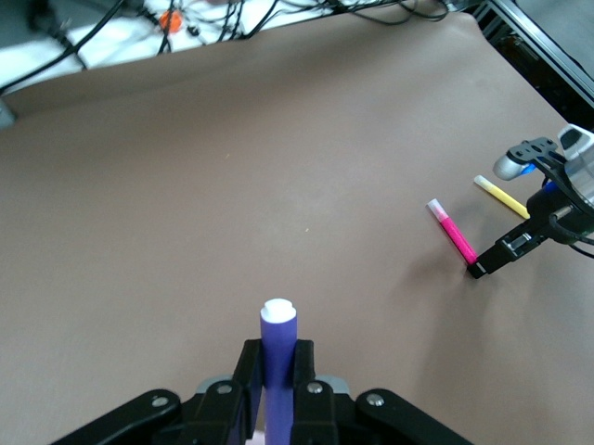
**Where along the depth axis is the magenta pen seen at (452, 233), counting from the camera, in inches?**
20.8 in

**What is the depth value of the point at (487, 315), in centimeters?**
49.1 cm

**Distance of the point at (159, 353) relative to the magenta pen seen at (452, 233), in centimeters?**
42.2 cm

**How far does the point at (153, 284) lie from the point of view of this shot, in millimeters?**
335 mm

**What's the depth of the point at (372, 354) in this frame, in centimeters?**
39.4 cm

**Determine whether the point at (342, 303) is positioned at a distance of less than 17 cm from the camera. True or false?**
False

